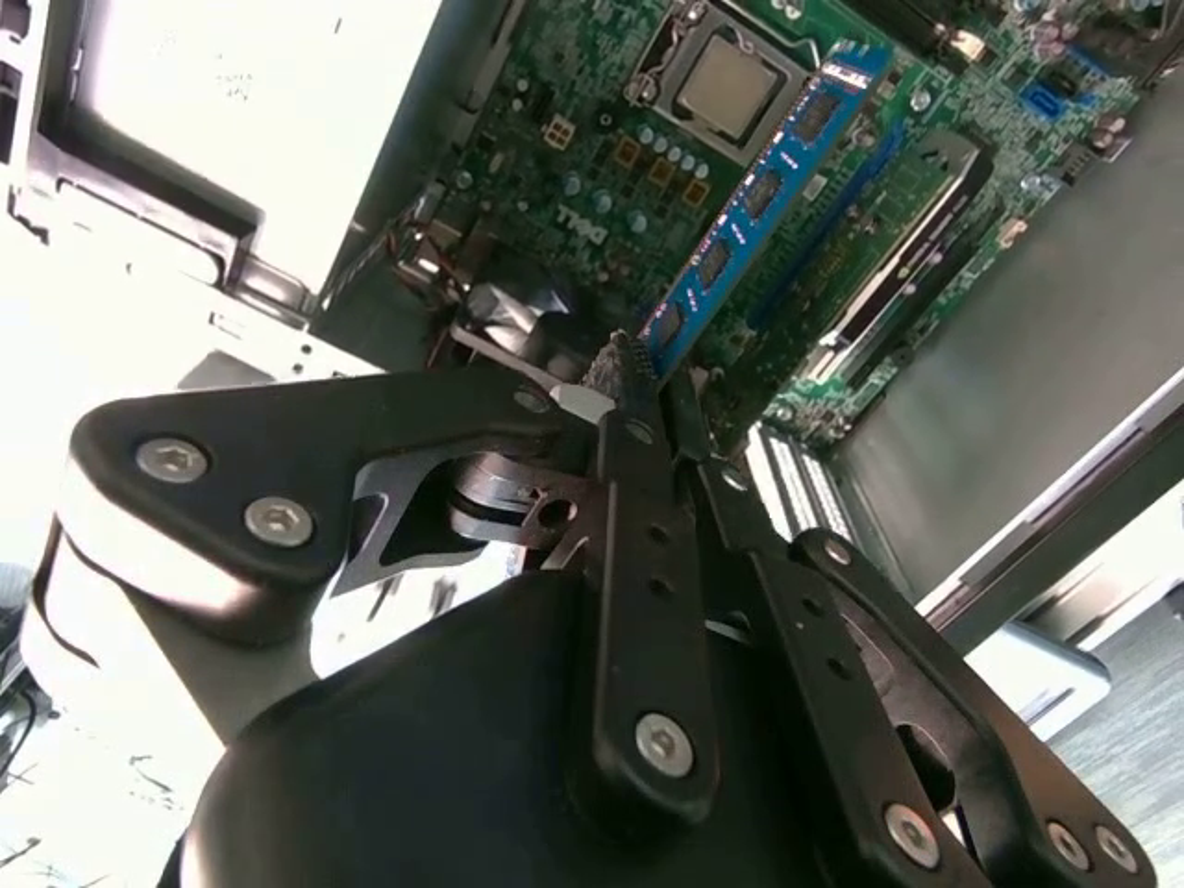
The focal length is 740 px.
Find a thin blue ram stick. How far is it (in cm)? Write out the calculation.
Location: (827, 106)
Opposite edges: (652, 360), (869, 47)
Apparent size = √((869 − 652)² + (360 − 47)²) = 381 px
Actual size ≈ 7.5 cm
Depth = focal length × actual size / apparent size = 740 × 7.5 / 381 = 14.6 cm
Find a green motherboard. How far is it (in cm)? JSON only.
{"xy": [585, 174], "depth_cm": 33.6}
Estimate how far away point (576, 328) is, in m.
0.28
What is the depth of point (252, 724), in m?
0.06
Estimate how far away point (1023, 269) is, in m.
0.33
